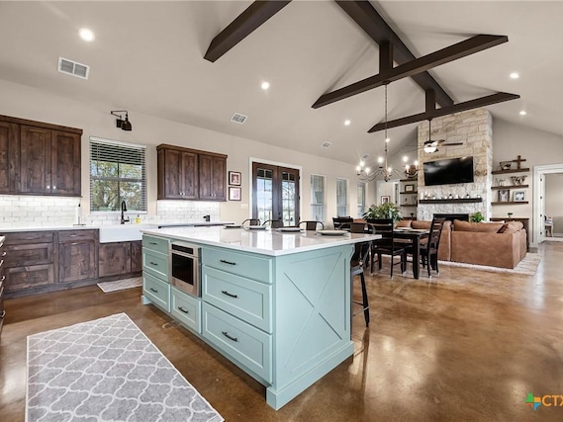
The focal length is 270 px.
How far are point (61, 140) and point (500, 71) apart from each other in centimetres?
776

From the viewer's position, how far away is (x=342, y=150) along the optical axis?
919 centimetres

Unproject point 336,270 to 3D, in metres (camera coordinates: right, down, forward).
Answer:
(0.44, 0.46, 2.08)

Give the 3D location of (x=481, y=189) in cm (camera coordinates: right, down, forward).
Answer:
(606, -66, 792)

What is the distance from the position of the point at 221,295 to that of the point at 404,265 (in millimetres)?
3905

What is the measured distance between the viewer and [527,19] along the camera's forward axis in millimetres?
3346

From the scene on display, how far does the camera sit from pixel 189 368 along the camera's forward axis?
6.72ft

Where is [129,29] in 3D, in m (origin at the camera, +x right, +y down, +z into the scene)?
(-2.02, -2.42, 3.67)

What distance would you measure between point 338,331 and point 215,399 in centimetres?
97

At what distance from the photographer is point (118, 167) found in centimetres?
509

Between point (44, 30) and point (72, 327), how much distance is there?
3.58 metres

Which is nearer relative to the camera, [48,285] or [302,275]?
[302,275]

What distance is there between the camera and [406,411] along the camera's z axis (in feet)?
5.08

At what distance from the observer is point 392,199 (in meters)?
11.1

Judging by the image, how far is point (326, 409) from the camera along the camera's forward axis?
159 cm

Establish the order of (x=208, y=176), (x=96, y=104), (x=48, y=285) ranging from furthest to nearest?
(x=208, y=176), (x=96, y=104), (x=48, y=285)

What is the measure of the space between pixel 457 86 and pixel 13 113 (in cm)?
894

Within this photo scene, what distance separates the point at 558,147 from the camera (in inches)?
300

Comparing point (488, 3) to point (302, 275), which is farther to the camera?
point (488, 3)

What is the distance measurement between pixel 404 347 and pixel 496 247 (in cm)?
410

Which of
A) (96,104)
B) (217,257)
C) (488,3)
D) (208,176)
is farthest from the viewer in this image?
(208,176)

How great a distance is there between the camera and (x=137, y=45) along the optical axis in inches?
155

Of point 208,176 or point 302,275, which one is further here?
point 208,176
